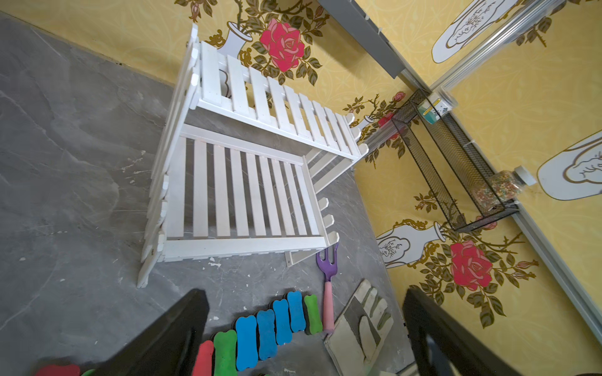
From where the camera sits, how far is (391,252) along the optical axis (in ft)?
2.681

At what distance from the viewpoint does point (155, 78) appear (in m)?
0.557

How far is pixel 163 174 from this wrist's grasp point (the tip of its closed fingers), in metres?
0.256

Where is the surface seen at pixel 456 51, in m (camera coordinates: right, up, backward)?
(0.508, 0.403, -0.689)

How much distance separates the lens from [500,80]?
64.8 cm

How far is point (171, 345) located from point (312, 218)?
0.369 metres

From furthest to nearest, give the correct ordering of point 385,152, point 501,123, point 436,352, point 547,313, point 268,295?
point 385,152 > point 501,123 > point 547,313 > point 268,295 > point 436,352

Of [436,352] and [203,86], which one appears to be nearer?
[436,352]

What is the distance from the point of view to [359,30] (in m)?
0.421

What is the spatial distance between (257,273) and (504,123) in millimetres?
800

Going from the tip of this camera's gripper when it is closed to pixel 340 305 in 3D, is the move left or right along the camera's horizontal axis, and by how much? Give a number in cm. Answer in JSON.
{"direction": "right", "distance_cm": 10.0}

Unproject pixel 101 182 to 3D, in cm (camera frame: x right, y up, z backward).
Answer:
(-34.7, 0.0, -36.0)

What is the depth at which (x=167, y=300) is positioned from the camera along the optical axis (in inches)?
13.40

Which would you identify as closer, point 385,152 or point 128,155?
point 128,155

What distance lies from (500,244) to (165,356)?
31.16 inches

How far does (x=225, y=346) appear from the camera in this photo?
0.340m

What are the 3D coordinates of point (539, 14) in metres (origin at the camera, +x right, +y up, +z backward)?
(0.678, 0.449, -0.596)

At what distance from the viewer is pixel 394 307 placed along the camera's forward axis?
2.209ft

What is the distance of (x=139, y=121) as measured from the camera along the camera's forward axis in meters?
0.457

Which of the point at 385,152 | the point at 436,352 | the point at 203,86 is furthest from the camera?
the point at 385,152

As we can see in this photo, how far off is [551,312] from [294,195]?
2.161 feet

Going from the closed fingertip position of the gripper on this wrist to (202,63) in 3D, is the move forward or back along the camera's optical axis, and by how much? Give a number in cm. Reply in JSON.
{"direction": "forward", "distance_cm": 14.7}

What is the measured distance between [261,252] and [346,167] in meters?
0.215

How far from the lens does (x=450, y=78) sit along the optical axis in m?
0.735

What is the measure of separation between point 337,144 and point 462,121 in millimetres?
608

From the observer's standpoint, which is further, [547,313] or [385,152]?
[385,152]

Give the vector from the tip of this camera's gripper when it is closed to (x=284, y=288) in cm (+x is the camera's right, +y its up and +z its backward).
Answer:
(-4.0, -17.5, -38.1)
